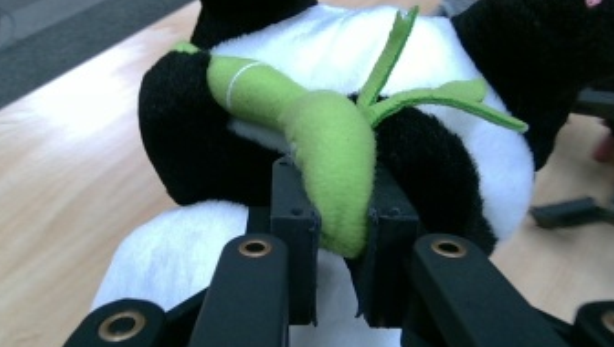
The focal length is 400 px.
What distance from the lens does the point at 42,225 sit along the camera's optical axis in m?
0.268

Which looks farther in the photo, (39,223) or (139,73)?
(139,73)

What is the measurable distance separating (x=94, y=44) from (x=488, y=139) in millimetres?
1479

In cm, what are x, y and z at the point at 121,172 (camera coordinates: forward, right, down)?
(29.7, -14.3, -0.1)

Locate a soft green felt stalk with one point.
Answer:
[329,145]

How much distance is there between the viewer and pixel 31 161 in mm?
297

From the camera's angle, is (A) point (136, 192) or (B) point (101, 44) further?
(B) point (101, 44)

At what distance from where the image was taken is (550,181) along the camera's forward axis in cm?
32.2

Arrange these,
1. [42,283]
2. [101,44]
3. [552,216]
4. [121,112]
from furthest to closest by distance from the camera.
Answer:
[101,44]
[121,112]
[552,216]
[42,283]

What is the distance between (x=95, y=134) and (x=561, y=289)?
0.363 meters

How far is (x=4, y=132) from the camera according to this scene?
311 mm

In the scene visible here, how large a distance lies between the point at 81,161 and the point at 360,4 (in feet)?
1.072

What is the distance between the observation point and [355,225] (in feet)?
0.279

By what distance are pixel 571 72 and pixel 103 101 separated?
1.096ft

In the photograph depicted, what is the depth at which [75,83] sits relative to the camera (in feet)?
1.134

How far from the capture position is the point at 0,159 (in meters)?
0.296

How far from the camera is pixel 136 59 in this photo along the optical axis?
368mm

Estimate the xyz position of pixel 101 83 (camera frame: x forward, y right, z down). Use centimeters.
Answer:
(34.8, -18.5, -8.1)
